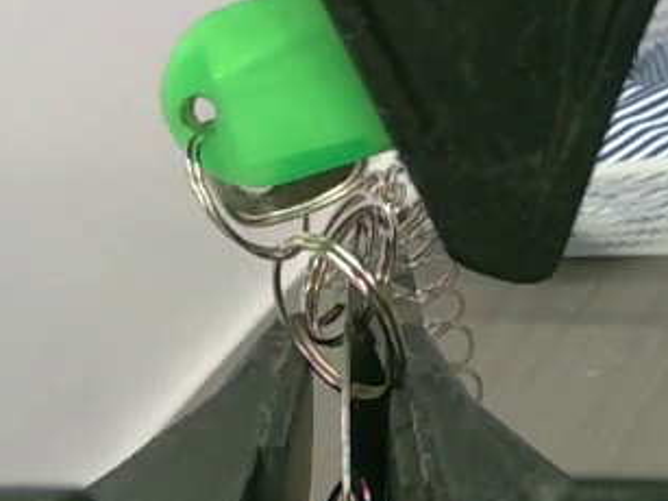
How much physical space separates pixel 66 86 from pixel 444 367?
0.731 meters

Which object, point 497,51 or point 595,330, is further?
point 595,330

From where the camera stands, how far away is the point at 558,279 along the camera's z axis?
0.675 m

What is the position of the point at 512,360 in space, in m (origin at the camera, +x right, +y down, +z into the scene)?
(0.121, 0.074, 0.634)

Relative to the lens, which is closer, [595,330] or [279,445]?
[279,445]

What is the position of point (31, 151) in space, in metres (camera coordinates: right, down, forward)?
(-0.248, -0.082, 0.777)

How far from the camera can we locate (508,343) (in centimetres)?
65.2

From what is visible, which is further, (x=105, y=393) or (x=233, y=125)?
(x=105, y=393)

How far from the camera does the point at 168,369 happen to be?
2.824ft

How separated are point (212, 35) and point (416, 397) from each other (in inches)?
1.90

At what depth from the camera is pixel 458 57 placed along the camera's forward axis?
10.1cm

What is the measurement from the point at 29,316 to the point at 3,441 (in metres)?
0.101

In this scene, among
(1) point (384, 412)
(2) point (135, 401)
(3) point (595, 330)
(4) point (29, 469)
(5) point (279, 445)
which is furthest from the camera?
(2) point (135, 401)

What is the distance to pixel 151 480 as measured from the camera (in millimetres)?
83

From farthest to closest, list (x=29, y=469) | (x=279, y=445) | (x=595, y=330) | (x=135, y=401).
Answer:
(x=135, y=401) > (x=29, y=469) > (x=595, y=330) > (x=279, y=445)

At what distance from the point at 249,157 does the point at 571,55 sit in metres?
0.039

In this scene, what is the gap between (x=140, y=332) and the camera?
84.1cm

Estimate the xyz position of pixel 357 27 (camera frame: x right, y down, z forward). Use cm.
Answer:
(0.3, -2.4, 10.0)

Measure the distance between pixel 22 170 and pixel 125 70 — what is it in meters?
0.128

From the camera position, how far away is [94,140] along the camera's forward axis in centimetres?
81.0

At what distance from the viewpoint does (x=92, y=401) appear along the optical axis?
0.816 m

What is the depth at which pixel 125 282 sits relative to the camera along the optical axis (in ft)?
2.729

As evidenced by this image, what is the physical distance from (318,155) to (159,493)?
4.8 cm
